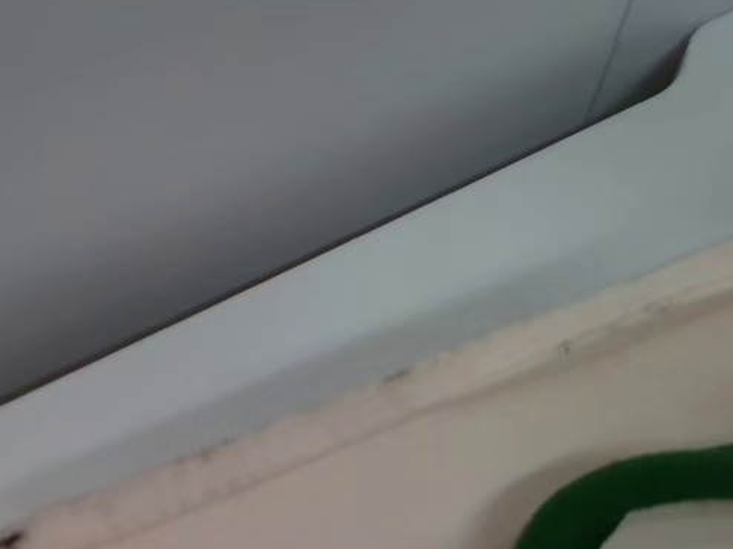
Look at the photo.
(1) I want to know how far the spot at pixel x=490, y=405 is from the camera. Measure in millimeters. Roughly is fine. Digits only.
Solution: 223
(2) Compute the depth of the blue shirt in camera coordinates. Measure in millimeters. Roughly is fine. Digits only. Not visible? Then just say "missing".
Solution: missing
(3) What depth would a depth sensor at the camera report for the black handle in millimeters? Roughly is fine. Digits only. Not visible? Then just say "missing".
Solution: missing
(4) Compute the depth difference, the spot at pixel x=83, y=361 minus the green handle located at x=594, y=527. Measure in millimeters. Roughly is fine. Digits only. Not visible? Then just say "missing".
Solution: 118
